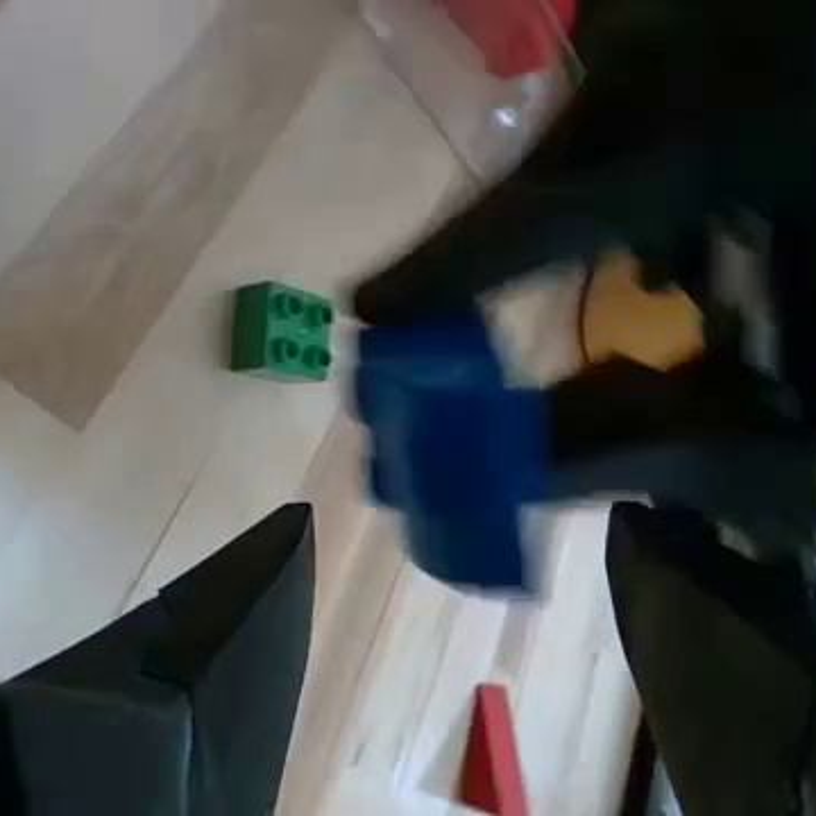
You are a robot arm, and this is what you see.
Would nudging the red block at 495,760 rightward in the camera's view give it more room from the green block at 282,316?
yes
From the camera's view, would pushing the red block at 495,760 on its right side make it slide toward the green block at 282,316?
yes
